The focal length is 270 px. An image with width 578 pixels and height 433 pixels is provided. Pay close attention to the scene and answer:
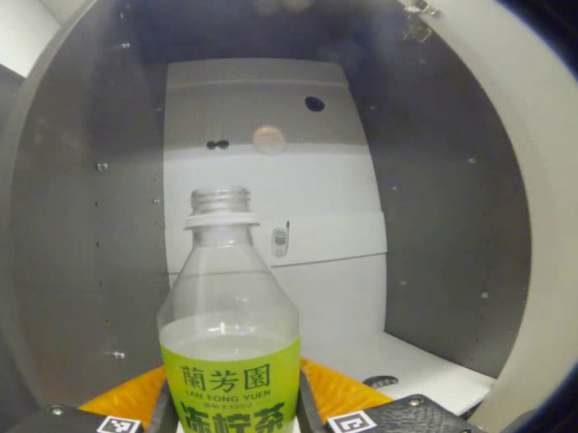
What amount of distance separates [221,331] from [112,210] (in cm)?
17.7

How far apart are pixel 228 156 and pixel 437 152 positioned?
1.081ft

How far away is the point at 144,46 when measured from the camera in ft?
0.85

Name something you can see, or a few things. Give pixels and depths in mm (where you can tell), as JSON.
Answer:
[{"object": "open cabinet", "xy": [437, 254], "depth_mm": 326}, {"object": "clear bottle", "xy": [229, 352]}]

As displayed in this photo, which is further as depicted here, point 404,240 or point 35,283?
point 404,240

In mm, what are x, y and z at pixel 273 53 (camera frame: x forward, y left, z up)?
(461, 6, 397)

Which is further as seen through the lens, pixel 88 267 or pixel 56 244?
pixel 88 267

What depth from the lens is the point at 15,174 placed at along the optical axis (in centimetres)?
7.0

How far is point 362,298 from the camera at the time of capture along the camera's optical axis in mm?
443

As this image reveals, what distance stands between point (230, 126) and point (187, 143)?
3.35 inches

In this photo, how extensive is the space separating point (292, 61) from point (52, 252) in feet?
1.94

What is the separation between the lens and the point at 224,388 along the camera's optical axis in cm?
7.2

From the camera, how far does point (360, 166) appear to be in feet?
1.57

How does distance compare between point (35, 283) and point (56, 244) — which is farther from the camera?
point (56, 244)

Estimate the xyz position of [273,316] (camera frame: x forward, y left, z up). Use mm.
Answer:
(91, 4, -42)

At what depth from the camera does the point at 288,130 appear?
45.7cm

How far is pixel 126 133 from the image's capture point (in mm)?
226

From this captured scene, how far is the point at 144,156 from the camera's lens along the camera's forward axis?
0.29 metres
